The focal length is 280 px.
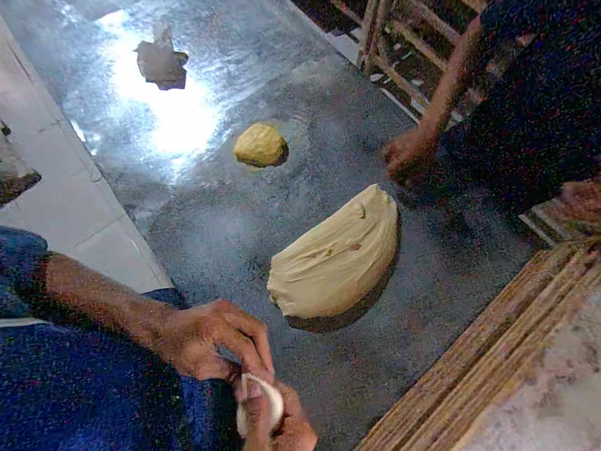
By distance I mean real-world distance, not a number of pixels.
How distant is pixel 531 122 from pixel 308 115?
1.403 feet

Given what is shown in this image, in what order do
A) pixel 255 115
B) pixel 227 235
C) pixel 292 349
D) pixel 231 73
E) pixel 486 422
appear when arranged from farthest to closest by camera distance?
1. pixel 231 73
2. pixel 255 115
3. pixel 227 235
4. pixel 292 349
5. pixel 486 422

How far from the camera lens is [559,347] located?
0.353 metres

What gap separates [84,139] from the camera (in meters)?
0.658

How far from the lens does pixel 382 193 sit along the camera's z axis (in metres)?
0.595

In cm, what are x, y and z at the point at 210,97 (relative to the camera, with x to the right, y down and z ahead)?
(-22.2, -31.7, 68.8)

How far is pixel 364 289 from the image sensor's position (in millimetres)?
514

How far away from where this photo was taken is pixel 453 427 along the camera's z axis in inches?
13.95

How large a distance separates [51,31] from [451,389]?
1.367 metres

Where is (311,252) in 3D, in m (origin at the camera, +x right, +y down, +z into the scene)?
(0.020, 0.051, 0.521)

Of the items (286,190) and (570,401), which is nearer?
(570,401)

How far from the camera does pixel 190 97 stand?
69.9 centimetres

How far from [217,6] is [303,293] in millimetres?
863

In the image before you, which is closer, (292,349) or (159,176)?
(292,349)

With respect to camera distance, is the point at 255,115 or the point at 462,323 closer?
the point at 462,323

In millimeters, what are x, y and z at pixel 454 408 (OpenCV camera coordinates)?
(207, 247, 375)

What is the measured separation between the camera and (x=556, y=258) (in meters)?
0.482

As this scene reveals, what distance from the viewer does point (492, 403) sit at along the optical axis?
338mm

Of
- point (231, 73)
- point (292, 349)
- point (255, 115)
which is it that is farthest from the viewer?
point (231, 73)

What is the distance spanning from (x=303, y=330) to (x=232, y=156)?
39.0 centimetres

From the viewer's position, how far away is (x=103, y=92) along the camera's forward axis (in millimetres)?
700

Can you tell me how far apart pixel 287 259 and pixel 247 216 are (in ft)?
0.431

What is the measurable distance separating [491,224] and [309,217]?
35.2cm
